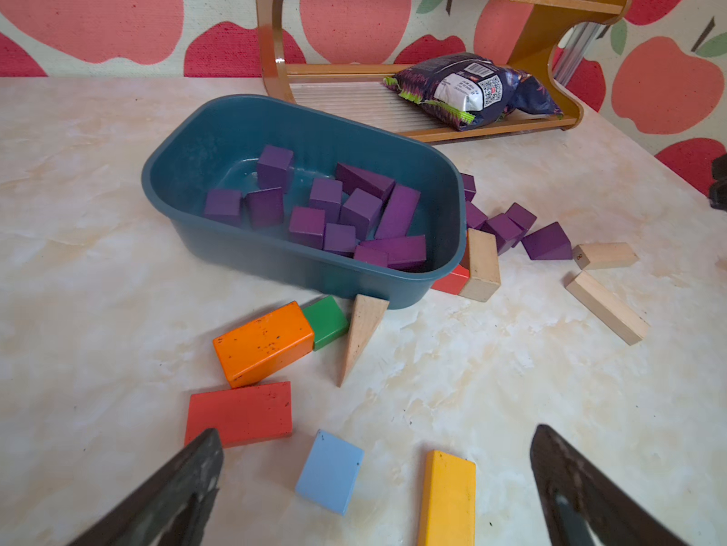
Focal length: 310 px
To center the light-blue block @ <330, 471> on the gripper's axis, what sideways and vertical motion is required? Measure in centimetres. 2.3 left and 8.1 down
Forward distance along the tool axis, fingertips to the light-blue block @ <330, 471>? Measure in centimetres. 4.0
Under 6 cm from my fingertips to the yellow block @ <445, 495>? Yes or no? No.
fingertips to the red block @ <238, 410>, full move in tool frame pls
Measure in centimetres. 8.2 left, 7.0 down and 6.8 forward
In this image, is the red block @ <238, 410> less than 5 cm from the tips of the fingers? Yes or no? No.
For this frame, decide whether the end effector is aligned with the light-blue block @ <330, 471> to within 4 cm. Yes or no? No.
